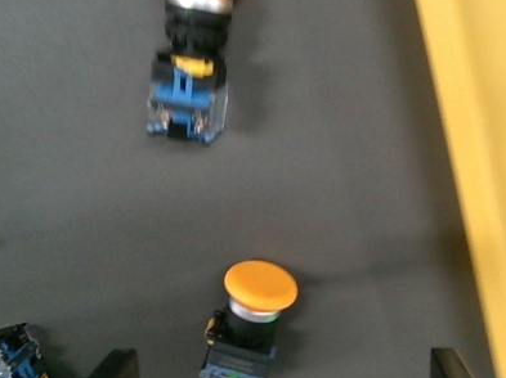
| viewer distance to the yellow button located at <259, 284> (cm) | 26.3 |
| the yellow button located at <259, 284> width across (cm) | 3.9 |
